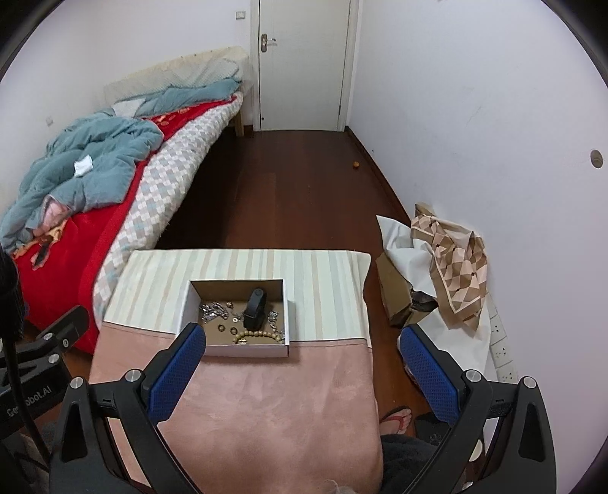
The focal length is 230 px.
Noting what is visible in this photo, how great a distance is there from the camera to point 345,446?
28.4 cm

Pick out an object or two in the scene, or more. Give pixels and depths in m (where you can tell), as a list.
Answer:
- sandal (397, 417): 0.620 m
- patterned cloth (452, 266): 0.707 m
- open white cardboard box (187, 305): 0.371 m
- beaded bracelet (258, 336)

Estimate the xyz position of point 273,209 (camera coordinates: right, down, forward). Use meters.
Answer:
(-0.169, -0.282, 1.323)

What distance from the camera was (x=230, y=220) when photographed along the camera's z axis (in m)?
1.25

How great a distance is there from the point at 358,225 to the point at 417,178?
16.65 inches

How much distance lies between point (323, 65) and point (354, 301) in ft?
7.21

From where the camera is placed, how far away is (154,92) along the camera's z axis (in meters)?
1.45

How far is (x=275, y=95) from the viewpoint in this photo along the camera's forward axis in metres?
1.84

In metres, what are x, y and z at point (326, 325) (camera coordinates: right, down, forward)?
(0.045, 0.127, 0.426)

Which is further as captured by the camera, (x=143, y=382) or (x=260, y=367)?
(x=260, y=367)

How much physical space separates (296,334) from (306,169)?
145.2cm

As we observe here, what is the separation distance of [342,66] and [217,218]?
5.989 feet

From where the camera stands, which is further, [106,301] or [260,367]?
[106,301]

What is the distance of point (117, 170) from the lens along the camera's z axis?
579 millimetres

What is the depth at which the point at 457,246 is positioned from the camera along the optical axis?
28.92 inches

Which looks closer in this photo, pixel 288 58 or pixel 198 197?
pixel 198 197

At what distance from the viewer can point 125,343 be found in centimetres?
35.9

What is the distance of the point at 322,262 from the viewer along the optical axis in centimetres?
52.1
